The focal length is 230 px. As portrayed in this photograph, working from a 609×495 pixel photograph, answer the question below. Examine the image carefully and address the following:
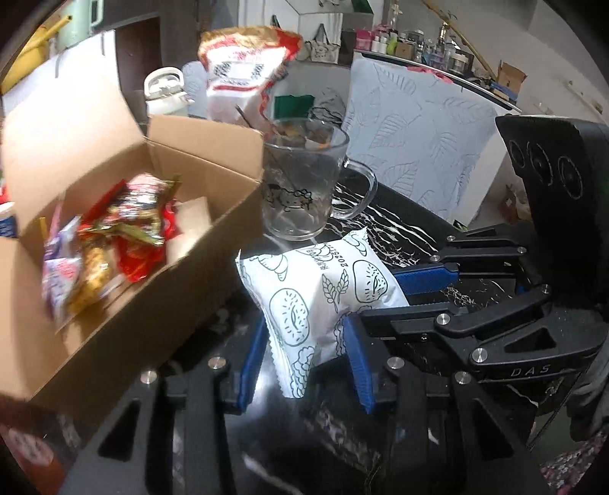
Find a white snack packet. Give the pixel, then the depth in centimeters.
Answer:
(324,293), 11.4 centimeters

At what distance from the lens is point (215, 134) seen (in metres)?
0.17

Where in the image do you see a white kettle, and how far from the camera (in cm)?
(167, 91), 35.1 cm

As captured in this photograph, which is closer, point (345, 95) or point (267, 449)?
point (267, 449)

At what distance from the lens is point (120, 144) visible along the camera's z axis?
0.21 m

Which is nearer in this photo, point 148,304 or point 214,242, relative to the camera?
point 148,304

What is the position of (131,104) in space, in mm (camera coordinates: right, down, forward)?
(-756, -675, 650)

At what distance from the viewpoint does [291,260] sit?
12.4 centimetres

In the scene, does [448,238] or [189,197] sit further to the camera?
[189,197]

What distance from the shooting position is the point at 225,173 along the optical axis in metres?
0.18

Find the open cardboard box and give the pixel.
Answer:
(113, 304)

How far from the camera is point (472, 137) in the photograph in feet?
1.41

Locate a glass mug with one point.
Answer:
(304, 190)

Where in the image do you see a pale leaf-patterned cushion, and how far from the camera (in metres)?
(418, 144), 0.518 metres

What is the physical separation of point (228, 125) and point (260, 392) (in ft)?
0.69

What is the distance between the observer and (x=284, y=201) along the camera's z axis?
0.659 feet

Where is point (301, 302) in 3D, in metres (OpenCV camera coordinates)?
(-0.001, 0.022, 0.111)

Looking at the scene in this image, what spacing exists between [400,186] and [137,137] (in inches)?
23.77

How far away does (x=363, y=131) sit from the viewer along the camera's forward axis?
581mm

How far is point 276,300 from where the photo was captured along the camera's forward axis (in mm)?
114

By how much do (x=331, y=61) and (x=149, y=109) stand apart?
230.2 centimetres

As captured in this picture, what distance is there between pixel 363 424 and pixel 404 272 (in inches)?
4.50
